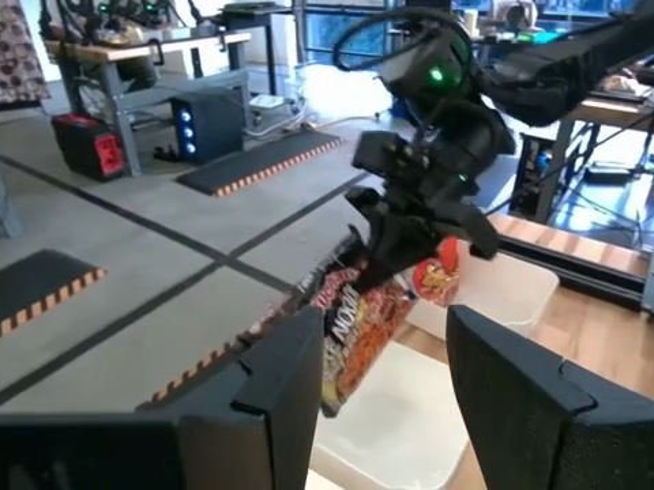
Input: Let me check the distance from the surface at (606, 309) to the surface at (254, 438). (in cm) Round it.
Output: ~75 centimeters
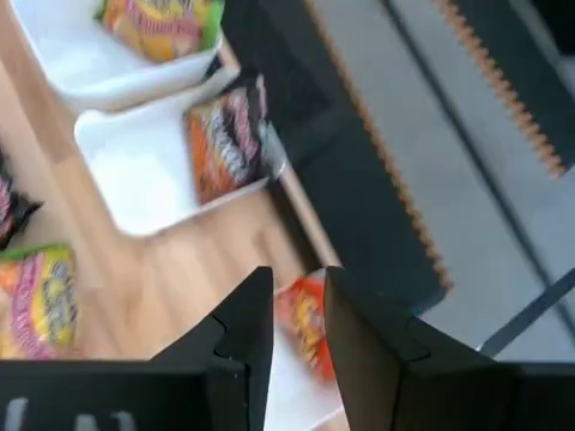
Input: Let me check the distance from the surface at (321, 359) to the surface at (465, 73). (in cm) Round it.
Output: ~193 centimeters
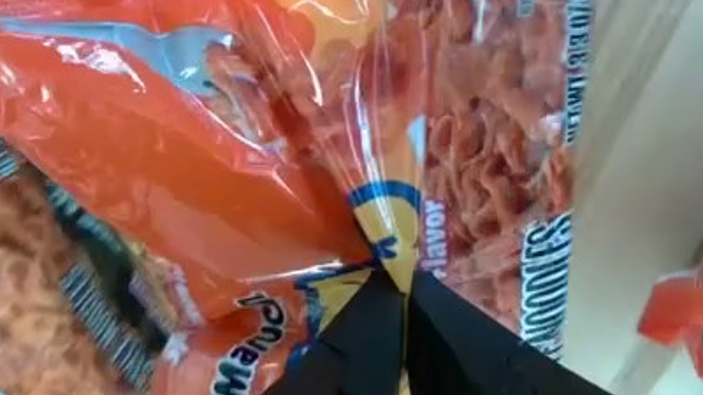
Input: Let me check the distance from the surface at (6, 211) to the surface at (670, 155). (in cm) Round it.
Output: ~19 centimeters
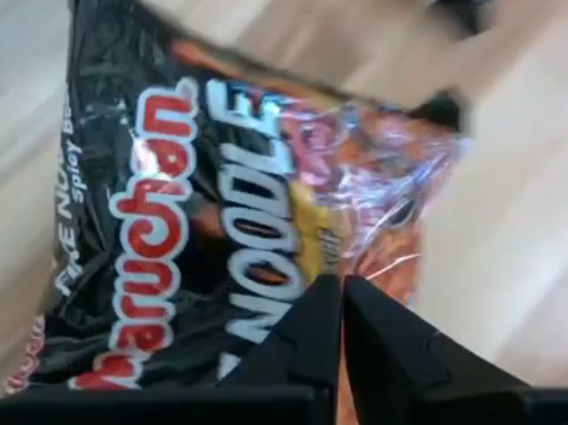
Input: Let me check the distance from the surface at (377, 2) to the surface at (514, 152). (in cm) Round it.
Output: ~8 centimeters
